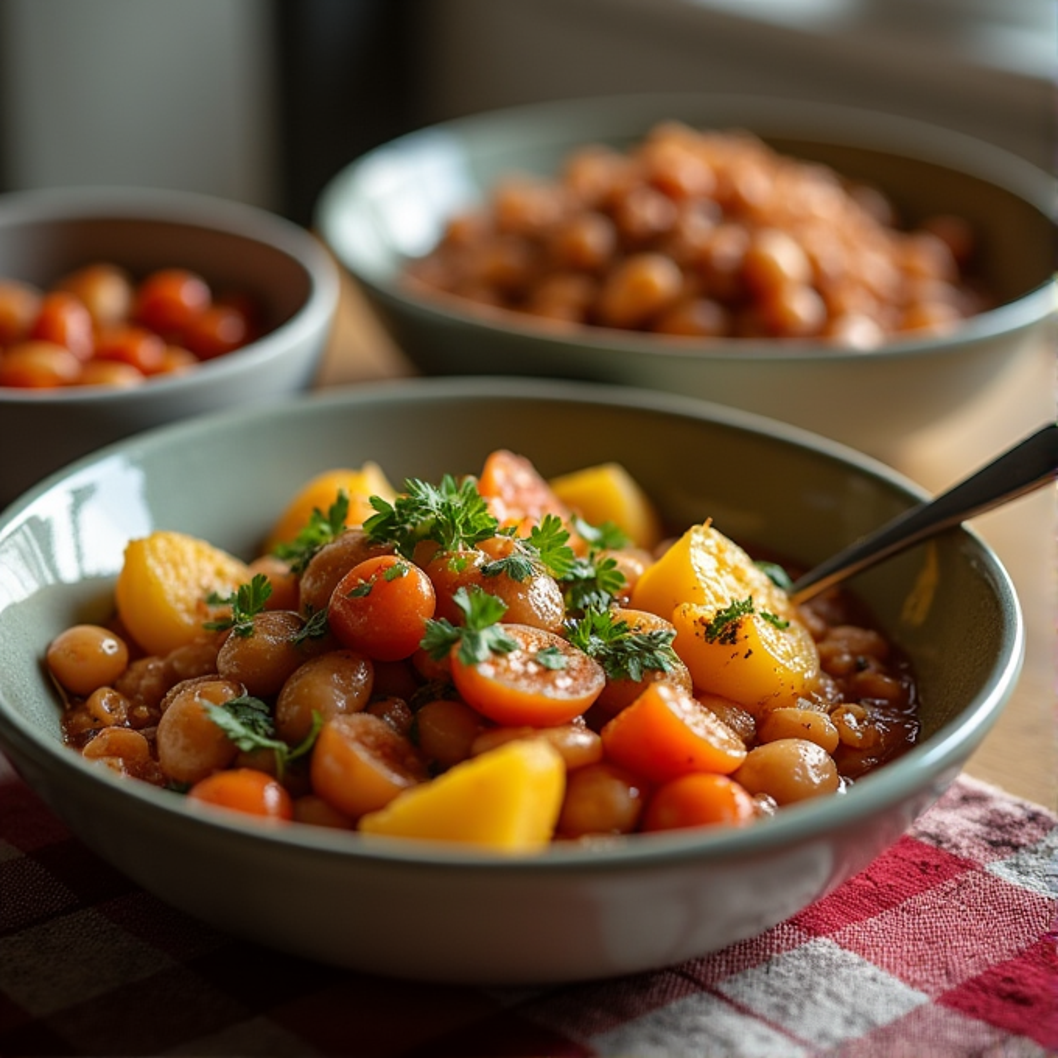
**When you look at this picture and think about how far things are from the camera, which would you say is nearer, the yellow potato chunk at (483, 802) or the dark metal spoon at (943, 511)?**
The yellow potato chunk.

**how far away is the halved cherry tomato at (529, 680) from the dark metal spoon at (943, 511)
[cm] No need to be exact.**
Approx. 11 centimeters.

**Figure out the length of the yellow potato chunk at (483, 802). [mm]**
Approx. 36 millimeters.

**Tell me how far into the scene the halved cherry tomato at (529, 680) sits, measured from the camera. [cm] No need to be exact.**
Approx. 40 centimeters.

